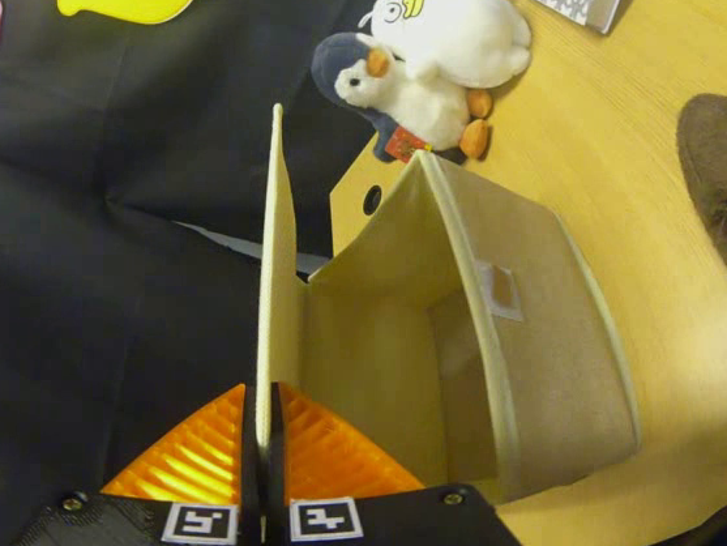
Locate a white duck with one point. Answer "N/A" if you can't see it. 452,32
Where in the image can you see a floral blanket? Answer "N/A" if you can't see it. N/A
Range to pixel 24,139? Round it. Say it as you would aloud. seventy-three centimetres
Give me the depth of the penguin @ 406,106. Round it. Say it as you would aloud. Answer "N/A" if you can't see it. forty-five centimetres
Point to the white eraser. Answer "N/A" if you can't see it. N/A
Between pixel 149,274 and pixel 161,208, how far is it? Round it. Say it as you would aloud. twenty-two centimetres
